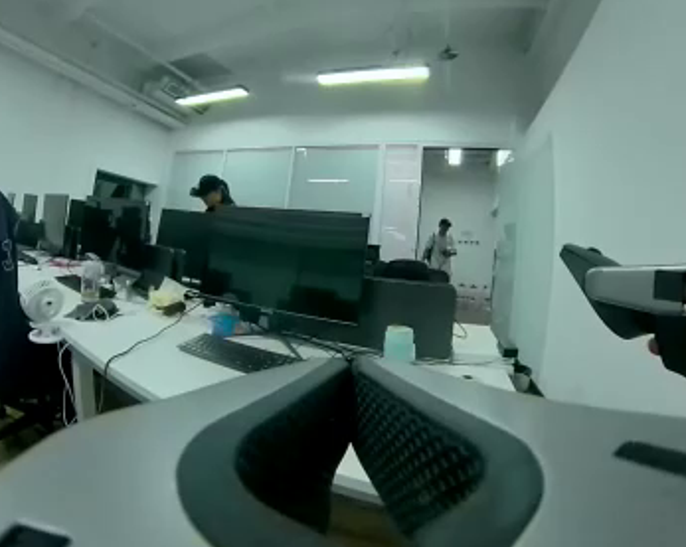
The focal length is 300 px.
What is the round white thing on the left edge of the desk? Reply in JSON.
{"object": "small fan"}
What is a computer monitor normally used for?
It is used to display images and text from a computer.
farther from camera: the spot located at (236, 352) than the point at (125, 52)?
No.
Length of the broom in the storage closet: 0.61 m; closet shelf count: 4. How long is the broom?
0.61 m
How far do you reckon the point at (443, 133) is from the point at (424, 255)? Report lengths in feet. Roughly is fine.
6 ft.
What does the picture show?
A gripper's view of a white-walled office with desks, computer monitors and a couple of people in the background.
